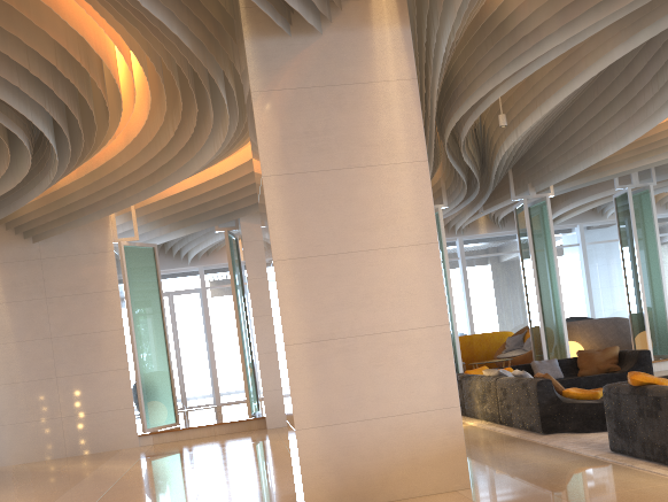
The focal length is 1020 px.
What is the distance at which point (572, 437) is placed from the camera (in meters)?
9.71

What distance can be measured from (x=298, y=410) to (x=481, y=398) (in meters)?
5.63

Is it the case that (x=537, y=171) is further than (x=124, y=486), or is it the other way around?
(x=537, y=171)

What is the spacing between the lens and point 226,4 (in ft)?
26.4

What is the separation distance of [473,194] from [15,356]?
814cm

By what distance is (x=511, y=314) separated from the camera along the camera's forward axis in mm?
25312

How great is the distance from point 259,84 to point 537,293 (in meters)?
11.2

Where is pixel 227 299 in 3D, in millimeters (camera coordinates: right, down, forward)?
(-2516, 1167, 24689)

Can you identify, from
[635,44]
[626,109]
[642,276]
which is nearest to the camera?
[635,44]

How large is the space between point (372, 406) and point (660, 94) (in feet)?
21.8

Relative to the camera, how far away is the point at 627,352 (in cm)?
1450

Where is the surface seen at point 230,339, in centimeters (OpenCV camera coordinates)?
(-246, 212, 2460)

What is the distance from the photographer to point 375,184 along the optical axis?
25.2 ft

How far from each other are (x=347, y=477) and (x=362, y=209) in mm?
1989

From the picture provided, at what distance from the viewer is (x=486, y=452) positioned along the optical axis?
9622mm

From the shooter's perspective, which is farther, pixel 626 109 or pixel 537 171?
pixel 537 171

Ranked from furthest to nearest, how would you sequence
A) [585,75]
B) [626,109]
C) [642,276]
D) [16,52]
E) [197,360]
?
[197,360], [642,276], [626,109], [585,75], [16,52]

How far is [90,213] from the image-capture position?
15312mm

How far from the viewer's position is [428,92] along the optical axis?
10.6 metres

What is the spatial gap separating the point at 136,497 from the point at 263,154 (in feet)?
13.5

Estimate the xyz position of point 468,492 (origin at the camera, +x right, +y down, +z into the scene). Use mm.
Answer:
(989, 1777, 7353)

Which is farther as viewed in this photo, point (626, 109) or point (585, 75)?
point (626, 109)

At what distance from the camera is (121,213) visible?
17.9 metres
